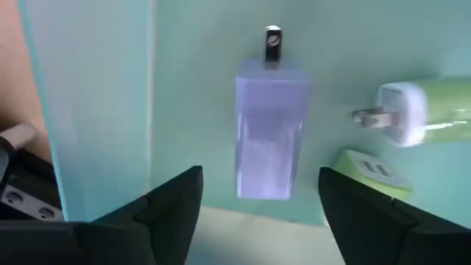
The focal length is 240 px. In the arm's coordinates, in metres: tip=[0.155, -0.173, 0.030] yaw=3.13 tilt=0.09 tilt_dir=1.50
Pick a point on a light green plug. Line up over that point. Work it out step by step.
Light green plug: at (426, 110)
Spot straight below the gripper: (259, 175)
Gap right in the picture ≈ 0.076 m
Gap up in the picture ≈ 0.028 m
Picture right, in the arm's axes = (cos(yaw), sin(yaw)) = (cos(3.13), sin(3.13)) = (-1.000, 0.012)
Picture up, in the arm's axes = (-sin(yaw), cos(yaw)) = (-0.012, -1.000)
Move = gap right * picture right + gap up * picture up = 0.076 * (-1.000, 0.012) + 0.028 * (-0.012, -1.000) = (-0.076, -0.027) m
New position = tip + move = (0.155, -0.173) + (-0.076, -0.027) = (0.079, -0.200) m
Length of the move = sqrt((-0.076)^2 + (-0.027)^2) = 0.081 m
Lined up already (within 0.02 m)? 0.081 >= 0.02, so no
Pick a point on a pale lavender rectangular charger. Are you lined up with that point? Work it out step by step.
Pale lavender rectangular charger: at (268, 129)
Spot straight below the gripper: (259, 175)
Gap right in the picture ≈ 0.003 m
Gap up in the picture ≈ 0.023 m
Picture right, in the arm's axes = (cos(yaw), sin(yaw)) = (cos(3.13), sin(3.13)) = (-1.000, 0.012)
Picture up, in the arm's axes = (-sin(yaw), cos(yaw)) = (-0.012, -1.000)
Move = gap right * picture right + gap up * picture up = 0.003 * (-1.000, 0.012) + 0.023 * (-0.012, -1.000) = (-0.003, -0.023) m
New position = tip + move = (0.155, -0.173) + (-0.003, -0.023) = (0.152, -0.196) m
Length of the move = sqrt((-0.003)^2 + (-0.023)^2) = 0.023 m
Lined up (within 0.02 m)? 0.023 >= 0.02, so no
